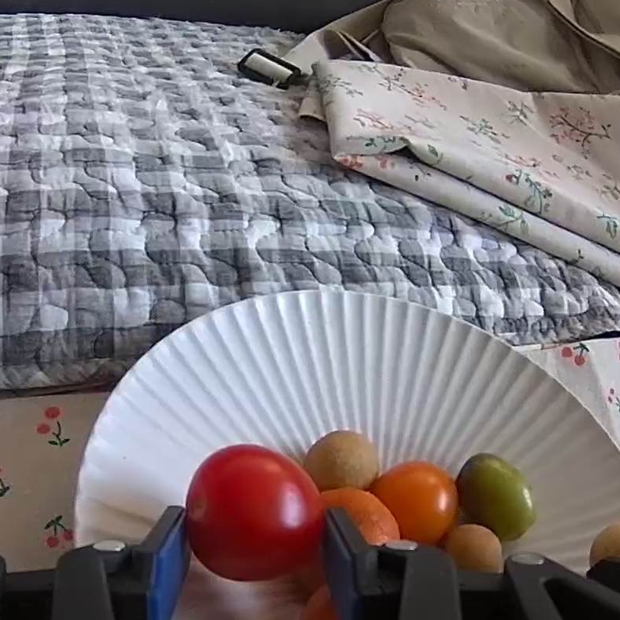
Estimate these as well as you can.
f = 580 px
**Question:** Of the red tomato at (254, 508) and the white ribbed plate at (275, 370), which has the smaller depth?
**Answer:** the red tomato

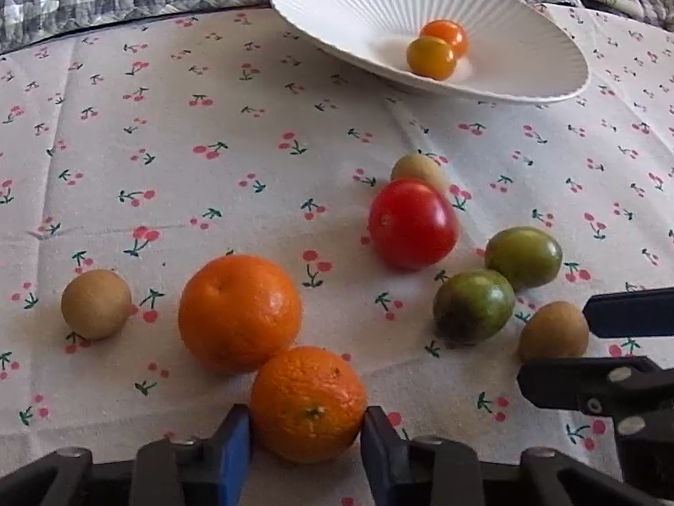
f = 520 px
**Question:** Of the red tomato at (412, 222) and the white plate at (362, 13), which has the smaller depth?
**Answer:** the red tomato

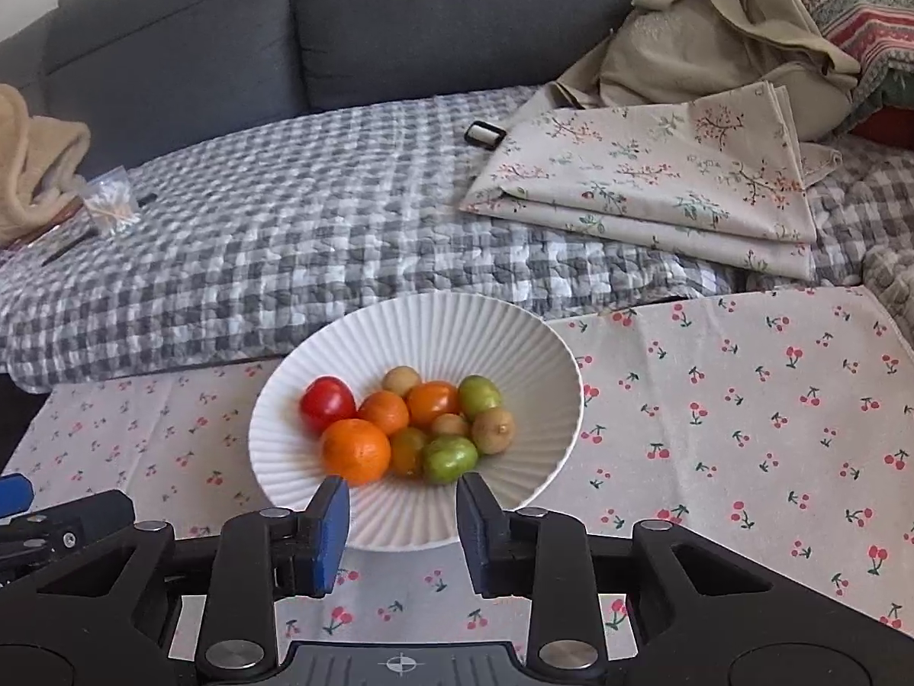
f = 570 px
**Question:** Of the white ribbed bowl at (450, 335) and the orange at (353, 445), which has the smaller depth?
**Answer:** the orange

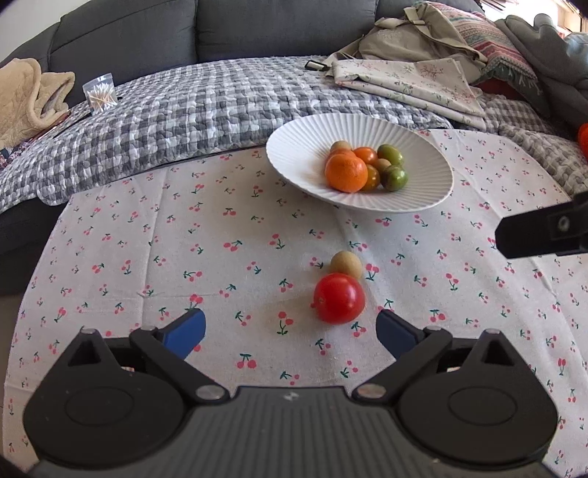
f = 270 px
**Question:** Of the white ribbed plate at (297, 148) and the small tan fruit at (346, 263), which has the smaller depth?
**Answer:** the small tan fruit

